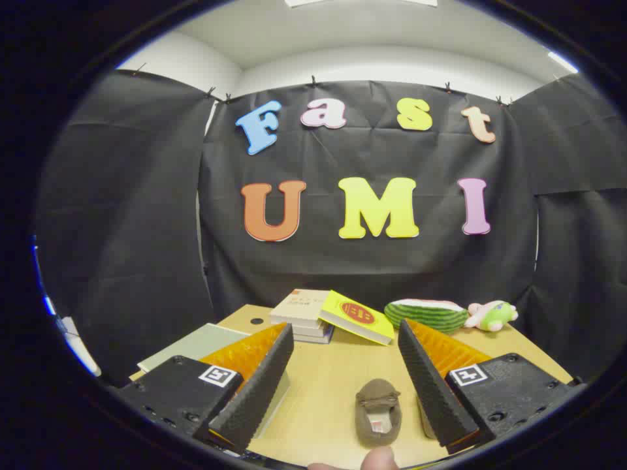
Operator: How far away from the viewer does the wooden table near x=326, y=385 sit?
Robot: 15.5 in
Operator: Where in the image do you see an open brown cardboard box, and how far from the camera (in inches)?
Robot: open brown cardboard box not found
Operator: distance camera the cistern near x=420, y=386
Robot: cistern not found
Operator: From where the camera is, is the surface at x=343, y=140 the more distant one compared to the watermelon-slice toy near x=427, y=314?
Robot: yes
